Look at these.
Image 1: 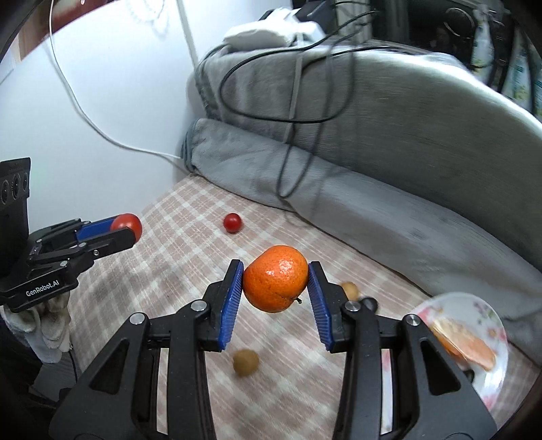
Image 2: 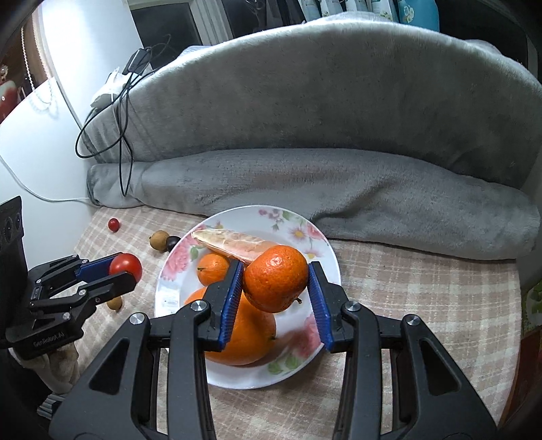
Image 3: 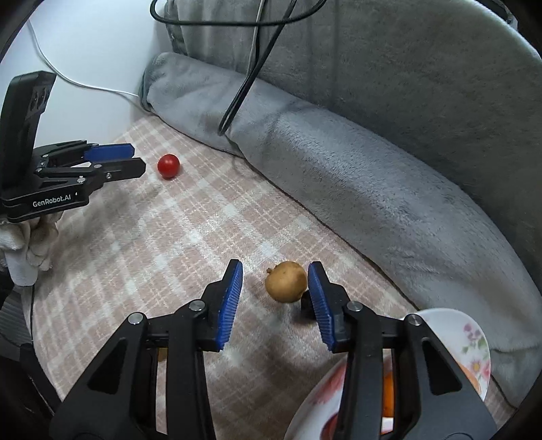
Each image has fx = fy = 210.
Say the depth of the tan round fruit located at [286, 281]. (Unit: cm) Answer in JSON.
{"value_cm": 12.8}
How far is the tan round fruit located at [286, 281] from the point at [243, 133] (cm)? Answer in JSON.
{"value_cm": 13.1}
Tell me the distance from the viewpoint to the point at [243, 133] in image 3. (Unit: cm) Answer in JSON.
{"value_cm": 17.9}
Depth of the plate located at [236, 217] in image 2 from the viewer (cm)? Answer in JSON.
{"value_cm": 22.8}
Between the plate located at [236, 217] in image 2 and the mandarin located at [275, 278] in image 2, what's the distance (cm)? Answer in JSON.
{"value_cm": 13.6}
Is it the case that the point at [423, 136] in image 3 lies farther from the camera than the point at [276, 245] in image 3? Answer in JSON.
{"value": false}
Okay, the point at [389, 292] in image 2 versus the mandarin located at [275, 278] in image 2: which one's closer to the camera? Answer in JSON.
{"value": "mandarin located at [275, 278] in image 2"}
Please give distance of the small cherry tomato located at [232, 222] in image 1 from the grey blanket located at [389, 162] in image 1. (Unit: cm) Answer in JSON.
{"value_cm": 20.1}
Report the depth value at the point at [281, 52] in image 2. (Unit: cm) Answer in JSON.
{"value_cm": 13.8}
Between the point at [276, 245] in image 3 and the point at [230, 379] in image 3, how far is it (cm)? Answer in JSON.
{"value_cm": 11.2}
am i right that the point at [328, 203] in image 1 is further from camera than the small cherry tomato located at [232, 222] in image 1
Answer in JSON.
{"value": false}
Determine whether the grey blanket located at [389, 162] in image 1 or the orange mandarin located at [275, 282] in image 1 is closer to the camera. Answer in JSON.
{"value": "orange mandarin"}
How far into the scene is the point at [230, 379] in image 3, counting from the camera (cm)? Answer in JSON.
{"value_cm": 11.2}
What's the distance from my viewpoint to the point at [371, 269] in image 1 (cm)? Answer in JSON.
{"value_cm": 21.2}
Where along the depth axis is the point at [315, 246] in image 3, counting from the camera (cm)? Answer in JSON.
{"value_cm": 16.4}
